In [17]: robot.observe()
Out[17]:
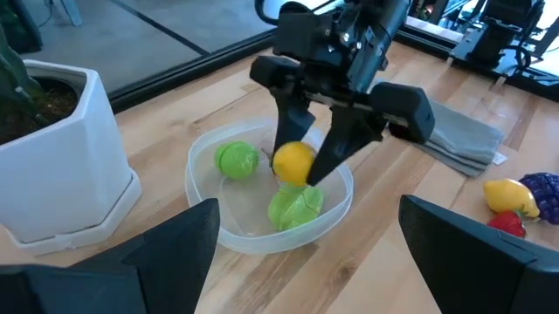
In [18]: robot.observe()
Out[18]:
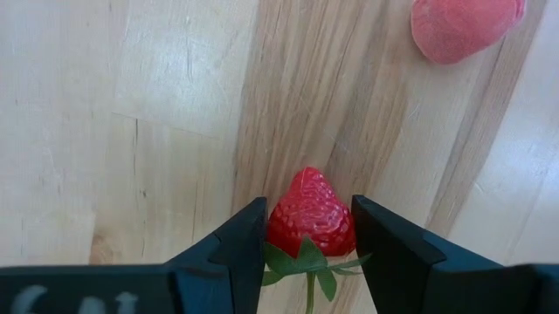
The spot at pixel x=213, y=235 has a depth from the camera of 7 cm.
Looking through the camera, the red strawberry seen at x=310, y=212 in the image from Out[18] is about 10 cm away.
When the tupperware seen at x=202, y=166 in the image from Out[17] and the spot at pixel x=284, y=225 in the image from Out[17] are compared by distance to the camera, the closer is the spot at pixel x=284, y=225 in the image from Out[17].
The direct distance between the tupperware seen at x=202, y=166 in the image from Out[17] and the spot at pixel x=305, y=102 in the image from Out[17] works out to 15 cm.
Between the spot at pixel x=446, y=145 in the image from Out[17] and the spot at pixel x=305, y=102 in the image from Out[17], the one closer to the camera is the spot at pixel x=305, y=102 in the image from Out[17].
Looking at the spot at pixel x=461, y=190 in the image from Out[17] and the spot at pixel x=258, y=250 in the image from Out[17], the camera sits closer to the spot at pixel x=258, y=250 in the image from Out[17].
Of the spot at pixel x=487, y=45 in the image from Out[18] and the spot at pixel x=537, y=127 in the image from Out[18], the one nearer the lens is the spot at pixel x=487, y=45 in the image from Out[18].
